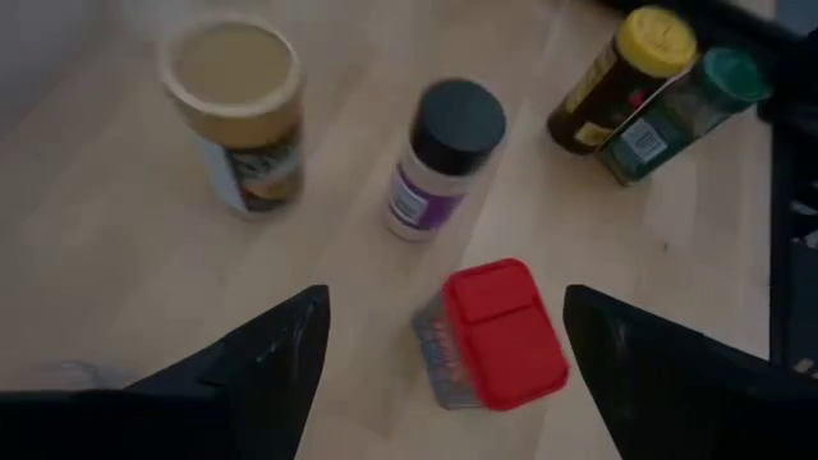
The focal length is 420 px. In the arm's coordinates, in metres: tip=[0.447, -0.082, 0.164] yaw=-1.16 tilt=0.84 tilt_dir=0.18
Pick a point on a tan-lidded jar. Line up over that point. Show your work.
Tan-lidded jar: at (231, 74)
Where the gripper would land: (365, 380)
Offset right in the picture ≈ -0.080 m
Offset up in the picture ≈ 0.110 m
Picture right, in the arm's axes = (cos(yaw), sin(yaw)) = (cos(-1.16), sin(-1.16)) = (0.399, -0.917)
Picture up, in the arm's axes = (-sin(yaw), cos(yaw)) = (0.917, 0.399)
Move = offset right × picture right + offset up × picture up = -0.080 × (0.399, -0.917) + 0.110 × (0.917, 0.399) = (0.069, 0.117) m
Target = tip + move = (0.447, -0.082) + (0.069, 0.117) = (0.516, 0.035) m
Distance to move = √(0.069² + 0.117²) = 0.136 m
Lined up before the move (within 0.02 m)? 0.136 ≥ 0.02, so no
